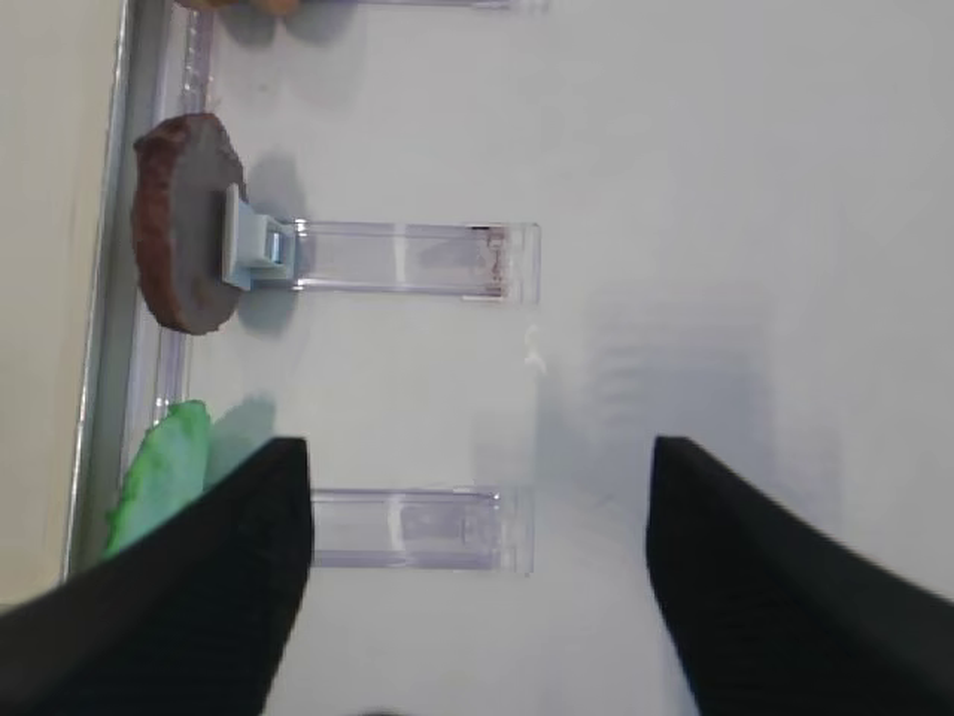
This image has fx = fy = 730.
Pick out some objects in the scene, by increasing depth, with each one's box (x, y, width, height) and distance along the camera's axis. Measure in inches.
- brown toy steak: [131, 113, 115, 223]; 10.7 in
- clear plastic rail: [312, 488, 222, 86]; 13.4 in

